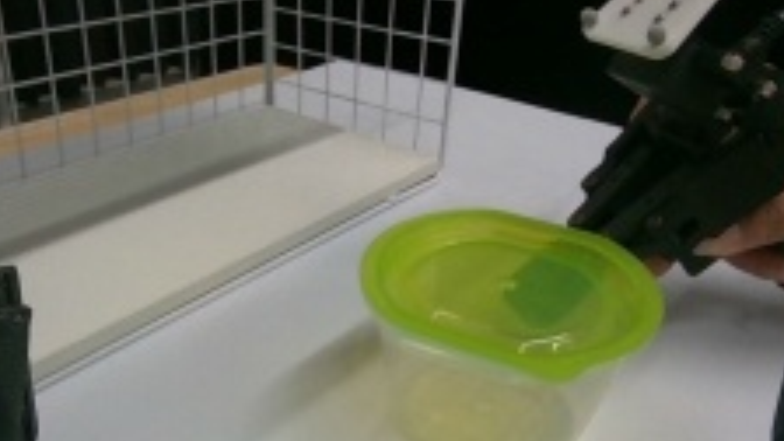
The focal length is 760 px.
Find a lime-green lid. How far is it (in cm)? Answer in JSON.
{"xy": [498, 285], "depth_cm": 28.5}
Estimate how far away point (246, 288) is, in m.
0.374
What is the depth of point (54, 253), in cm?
36.4
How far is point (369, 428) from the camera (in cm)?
28.9
